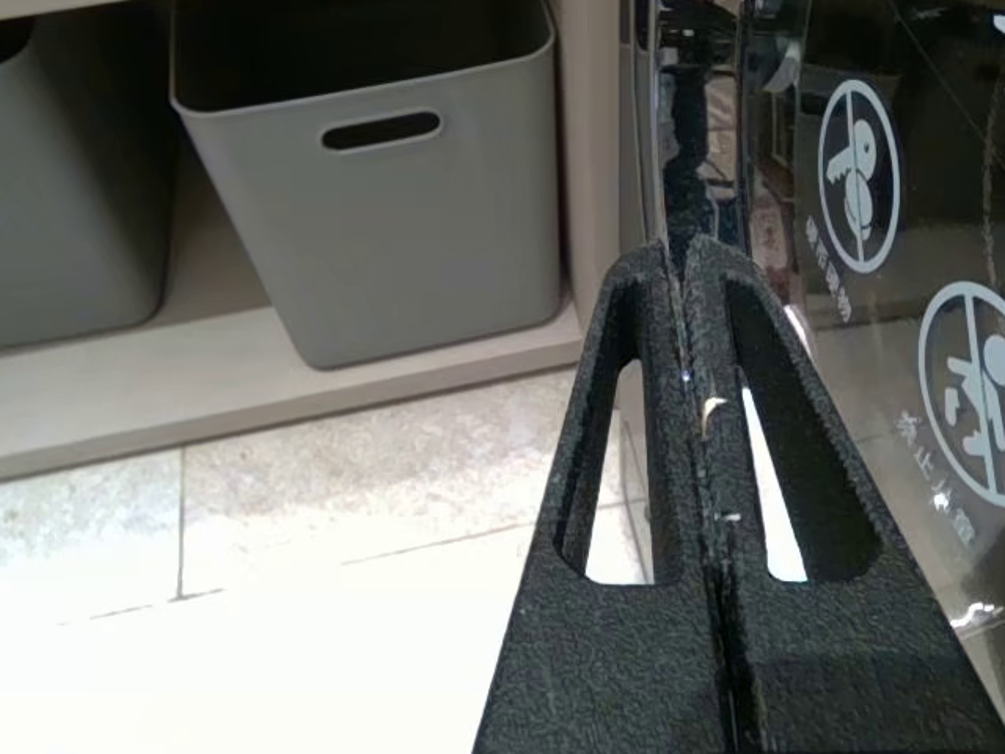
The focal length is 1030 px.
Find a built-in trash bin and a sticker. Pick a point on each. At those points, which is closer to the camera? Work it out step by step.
Built-in trash bin: pixel (407, 269), depth ≈ 80.2 cm
Sticker: pixel (979, 347), depth ≈ 23.4 cm
Depths: 23.4 < 80.2
Answer: sticker
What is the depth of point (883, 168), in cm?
25.8
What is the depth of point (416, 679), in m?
0.751
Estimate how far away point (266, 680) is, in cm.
75.3
